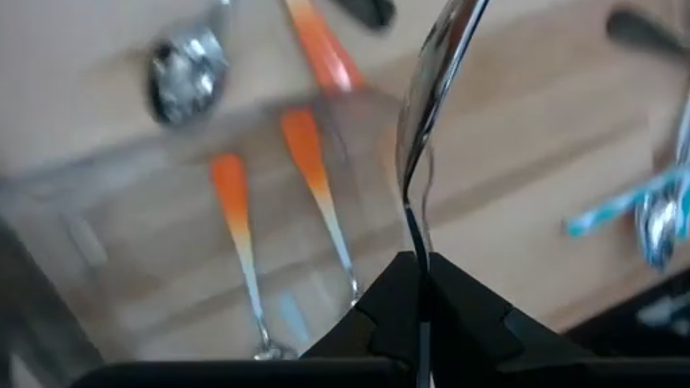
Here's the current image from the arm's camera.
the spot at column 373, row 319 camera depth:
69 millimeters
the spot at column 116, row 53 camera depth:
209 millimeters
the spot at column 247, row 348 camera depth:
266 millimeters
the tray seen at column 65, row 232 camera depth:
226 millimeters
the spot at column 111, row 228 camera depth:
230 millimeters
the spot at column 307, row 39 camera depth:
223 millimeters
